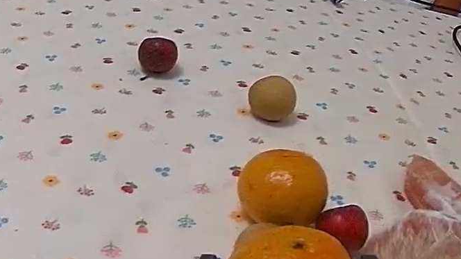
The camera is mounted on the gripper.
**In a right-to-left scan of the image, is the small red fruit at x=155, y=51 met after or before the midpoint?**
After.

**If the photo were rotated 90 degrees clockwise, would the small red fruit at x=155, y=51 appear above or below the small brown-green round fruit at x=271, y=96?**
Above.

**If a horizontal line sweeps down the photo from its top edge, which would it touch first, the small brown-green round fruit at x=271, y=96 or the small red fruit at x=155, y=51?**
The small red fruit.

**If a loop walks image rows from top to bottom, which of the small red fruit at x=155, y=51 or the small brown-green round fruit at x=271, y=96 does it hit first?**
The small red fruit.

